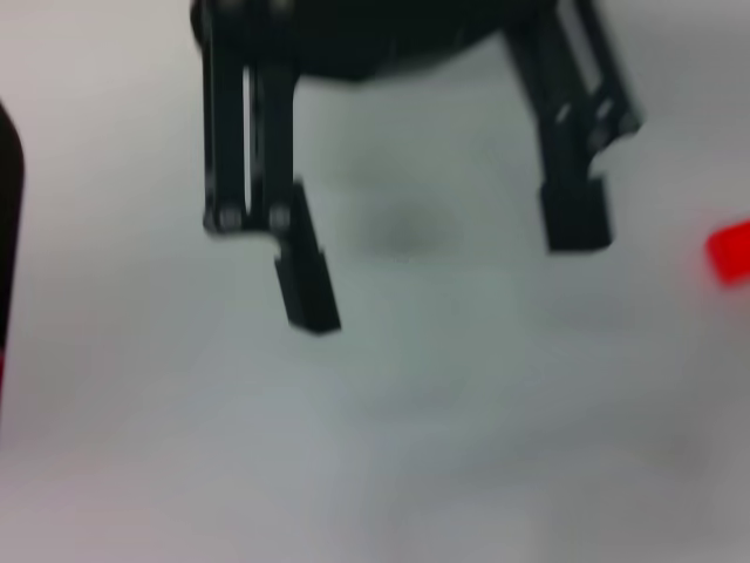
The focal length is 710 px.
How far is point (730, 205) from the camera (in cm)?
24.2
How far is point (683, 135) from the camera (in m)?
0.249
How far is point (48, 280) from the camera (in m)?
0.244
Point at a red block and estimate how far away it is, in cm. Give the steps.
Pixel: (729, 249)
Edges: (727, 225), (727, 286)
Span in pixels = 286 - 225 = 61 px
True span ~ 2.0 cm
Distance = focal length * true span / span in pixels = 710 * 2.0 / 61 = 23.3 cm
